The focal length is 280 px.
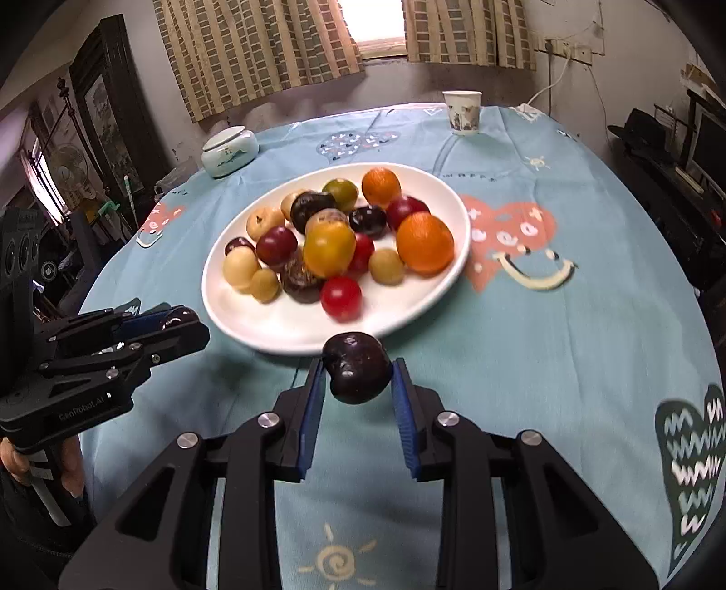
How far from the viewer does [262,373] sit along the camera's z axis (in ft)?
0.650

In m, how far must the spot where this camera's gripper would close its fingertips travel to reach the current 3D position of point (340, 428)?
0.059

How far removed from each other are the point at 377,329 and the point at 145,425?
0.753ft

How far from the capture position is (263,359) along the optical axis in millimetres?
206

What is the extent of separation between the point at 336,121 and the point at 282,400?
0.680 meters

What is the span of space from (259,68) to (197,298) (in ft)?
3.527

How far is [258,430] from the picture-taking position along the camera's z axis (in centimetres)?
7.0

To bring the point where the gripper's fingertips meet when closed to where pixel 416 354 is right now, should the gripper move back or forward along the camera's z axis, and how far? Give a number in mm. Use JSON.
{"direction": "forward", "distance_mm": 57}

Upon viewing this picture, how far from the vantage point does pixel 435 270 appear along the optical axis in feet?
0.669

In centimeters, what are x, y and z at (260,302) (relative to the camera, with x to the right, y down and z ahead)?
(-8.9, 0.5, 24.0)

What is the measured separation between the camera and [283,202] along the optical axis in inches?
11.37

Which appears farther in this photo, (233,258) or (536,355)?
(233,258)

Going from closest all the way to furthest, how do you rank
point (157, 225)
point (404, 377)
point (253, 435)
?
point (253, 435)
point (404, 377)
point (157, 225)

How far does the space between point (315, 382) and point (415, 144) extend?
0.438m

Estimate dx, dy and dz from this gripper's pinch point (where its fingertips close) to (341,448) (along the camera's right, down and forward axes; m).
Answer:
(-0.012, 0.057, 0.025)

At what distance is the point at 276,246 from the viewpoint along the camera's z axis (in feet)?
0.784

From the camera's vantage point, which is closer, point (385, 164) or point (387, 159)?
point (385, 164)

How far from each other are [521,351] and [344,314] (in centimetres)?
12.8

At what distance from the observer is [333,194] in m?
0.277

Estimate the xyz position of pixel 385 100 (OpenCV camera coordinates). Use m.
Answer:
(0.107, -0.804, 0.933)

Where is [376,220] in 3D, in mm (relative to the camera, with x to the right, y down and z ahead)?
(15, -68, 245)

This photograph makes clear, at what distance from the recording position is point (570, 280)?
0.609ft

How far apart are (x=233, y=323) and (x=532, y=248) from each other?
0.884ft

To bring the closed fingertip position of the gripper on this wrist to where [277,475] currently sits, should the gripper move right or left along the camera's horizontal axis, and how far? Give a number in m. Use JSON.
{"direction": "left", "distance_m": 0.023}

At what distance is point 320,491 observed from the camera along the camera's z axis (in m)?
0.137

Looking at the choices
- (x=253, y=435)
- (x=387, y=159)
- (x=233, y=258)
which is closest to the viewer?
(x=253, y=435)

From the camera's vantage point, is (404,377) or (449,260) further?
(449,260)
